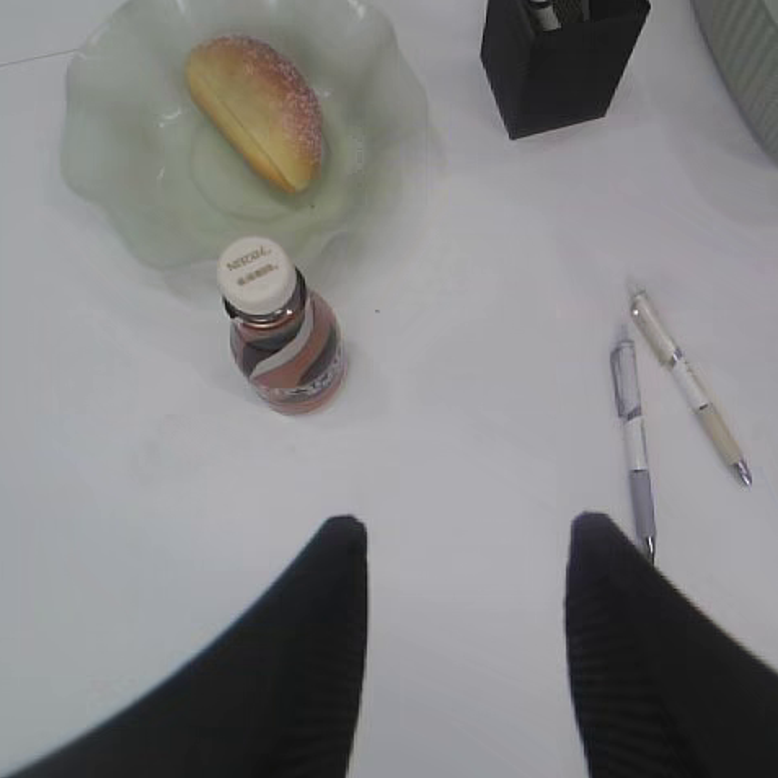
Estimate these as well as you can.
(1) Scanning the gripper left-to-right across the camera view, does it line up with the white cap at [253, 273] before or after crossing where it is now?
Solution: Before.
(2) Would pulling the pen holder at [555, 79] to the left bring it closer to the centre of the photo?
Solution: Yes.
